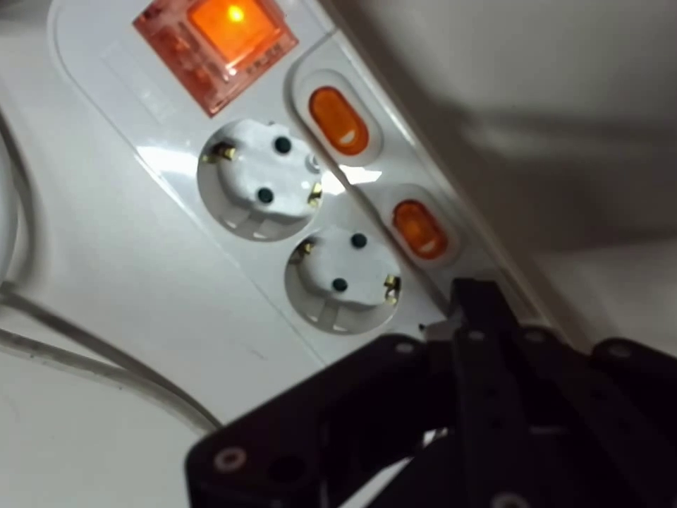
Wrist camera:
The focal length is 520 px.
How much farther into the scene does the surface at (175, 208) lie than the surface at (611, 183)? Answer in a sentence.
The surface at (175, 208) is farther by 28 mm.

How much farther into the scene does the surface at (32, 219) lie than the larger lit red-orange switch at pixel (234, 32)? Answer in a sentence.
The surface at (32, 219) is farther by 73 mm.

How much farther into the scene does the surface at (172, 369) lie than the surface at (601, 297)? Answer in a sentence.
The surface at (172, 369) is farther by 42 mm.

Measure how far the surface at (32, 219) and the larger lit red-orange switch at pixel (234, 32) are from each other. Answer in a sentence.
It's about 129 mm.

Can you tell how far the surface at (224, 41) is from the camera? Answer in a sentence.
That's 151 mm.

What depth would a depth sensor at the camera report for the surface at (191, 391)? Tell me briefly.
Around 246 mm.

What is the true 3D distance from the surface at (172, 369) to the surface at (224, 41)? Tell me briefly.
Straight line: 151 mm.

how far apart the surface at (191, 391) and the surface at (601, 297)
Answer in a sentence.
That's roughly 185 mm.

